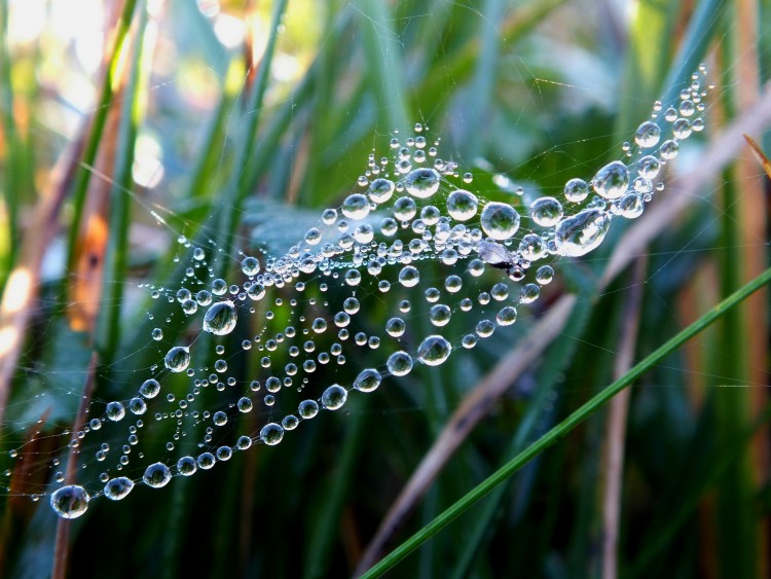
So how long's the chain of droplets at (379, 250)? Roughly is fine. Reply in plain English. -> Lengthwise, the chain of droplets at (379, 250) comes in at around 6cm.
If I'm looking through this camera, how far away is the chain of droplets at (379, 250)? Roughly is fine. Reply in plain English. -> From where the picture was taken, the chain of droplets at (379, 250) is about 7cm away.
